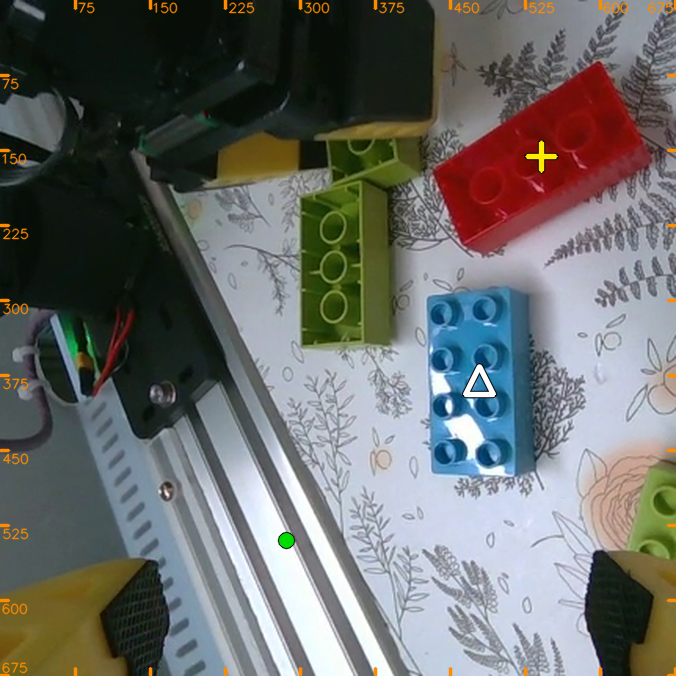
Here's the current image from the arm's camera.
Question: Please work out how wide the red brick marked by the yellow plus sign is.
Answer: ~3.6 centimetres

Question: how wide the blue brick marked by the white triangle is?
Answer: ~3.5 centimetres

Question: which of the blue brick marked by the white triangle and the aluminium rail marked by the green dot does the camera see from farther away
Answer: The aluminium rail

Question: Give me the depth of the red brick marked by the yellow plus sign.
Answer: ~20.1 centimetres

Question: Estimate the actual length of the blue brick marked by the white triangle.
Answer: ~6.3 centimetres

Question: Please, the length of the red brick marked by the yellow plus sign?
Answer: ~6.4 centimetres

